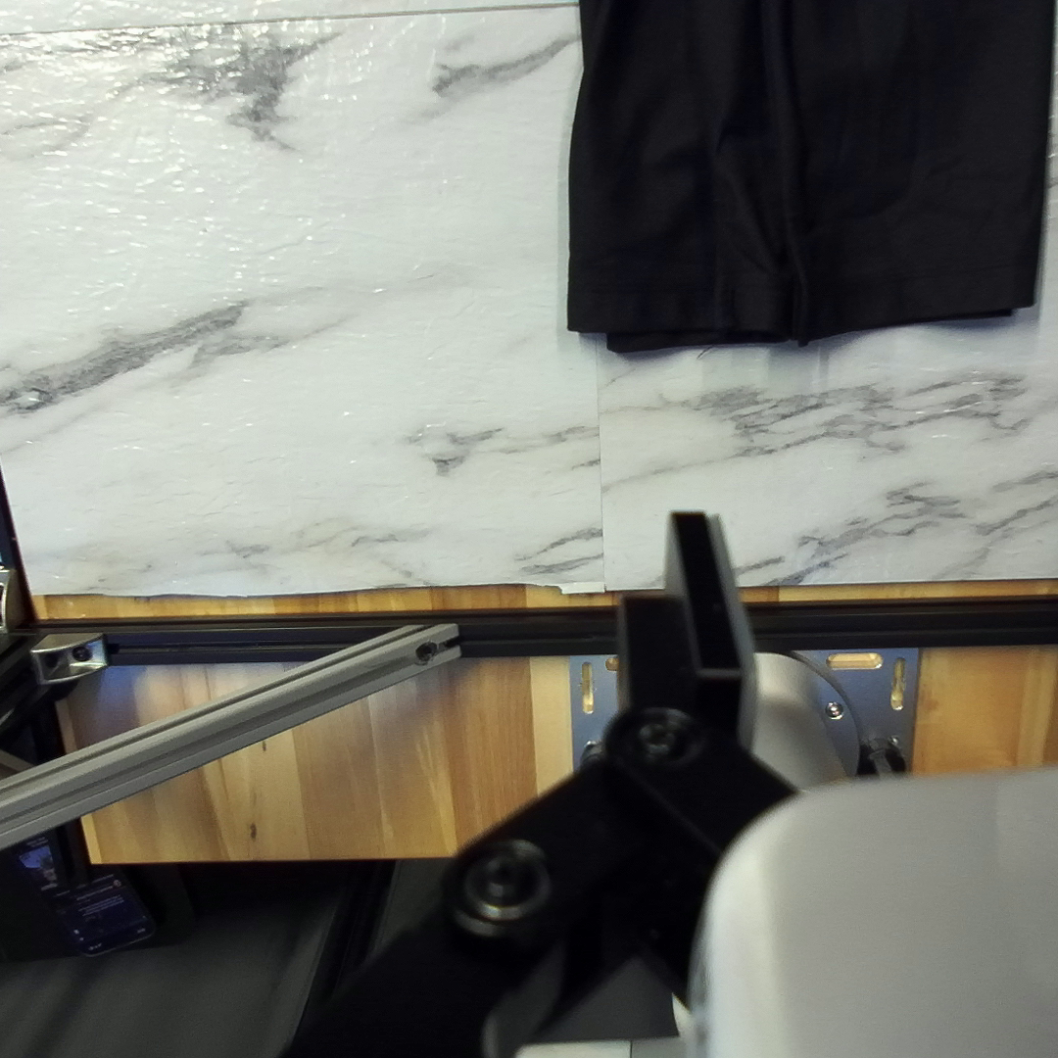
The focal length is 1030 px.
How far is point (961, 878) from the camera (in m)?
0.07
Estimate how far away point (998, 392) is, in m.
0.50
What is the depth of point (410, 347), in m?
0.50
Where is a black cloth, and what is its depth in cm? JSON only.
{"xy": [805, 181], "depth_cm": 46.1}
